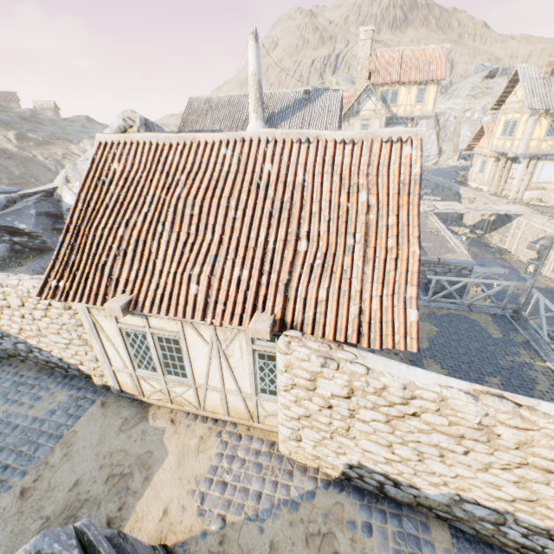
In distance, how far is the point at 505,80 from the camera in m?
53.2

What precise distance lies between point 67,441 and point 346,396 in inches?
251

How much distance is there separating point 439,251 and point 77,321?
53.9 feet

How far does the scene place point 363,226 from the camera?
16.8 feet

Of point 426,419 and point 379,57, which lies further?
point 379,57

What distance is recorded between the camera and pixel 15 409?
6965mm

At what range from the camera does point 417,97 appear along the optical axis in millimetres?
27688

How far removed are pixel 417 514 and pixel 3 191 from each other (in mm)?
29538

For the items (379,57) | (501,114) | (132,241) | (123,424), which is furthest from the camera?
(379,57)

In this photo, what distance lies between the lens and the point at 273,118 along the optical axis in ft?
73.0

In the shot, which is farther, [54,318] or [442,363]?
[442,363]

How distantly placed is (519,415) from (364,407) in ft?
6.25

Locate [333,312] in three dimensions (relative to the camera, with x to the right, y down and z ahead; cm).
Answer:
(97, 60, 475)

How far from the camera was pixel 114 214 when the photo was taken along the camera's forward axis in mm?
6324

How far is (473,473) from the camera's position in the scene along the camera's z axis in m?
4.10

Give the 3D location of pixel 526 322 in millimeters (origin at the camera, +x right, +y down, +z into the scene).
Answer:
(8699, 1583, 9648)

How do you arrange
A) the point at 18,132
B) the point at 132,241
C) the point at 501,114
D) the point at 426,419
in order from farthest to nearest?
the point at 18,132, the point at 501,114, the point at 132,241, the point at 426,419

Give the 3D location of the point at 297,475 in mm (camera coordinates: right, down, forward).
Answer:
(406, 3964, 5527)

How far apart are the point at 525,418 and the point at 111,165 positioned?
9.16m

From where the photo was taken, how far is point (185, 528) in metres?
4.82

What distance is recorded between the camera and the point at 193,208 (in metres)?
6.02

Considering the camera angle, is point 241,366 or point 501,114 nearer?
point 241,366

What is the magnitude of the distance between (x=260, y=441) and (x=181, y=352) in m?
2.66
